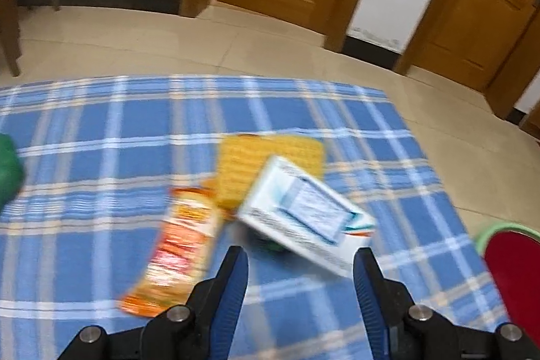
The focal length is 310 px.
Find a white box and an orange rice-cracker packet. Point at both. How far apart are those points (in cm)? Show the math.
White box: pixel (289, 207), depth ≈ 20.0 cm
Orange rice-cracker packet: pixel (180, 257), depth ≈ 18.3 cm
Offset in the image plane ≈ 7.7 cm
Depth offset = 20.0 − 18.3 = 1.7 cm
Total distance = √(offset in the image plane² + depth offset²) = √(7.7² + 1.7²) = 7.9 cm
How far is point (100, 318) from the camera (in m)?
0.156
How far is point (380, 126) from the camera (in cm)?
37.1
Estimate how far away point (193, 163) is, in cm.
25.8
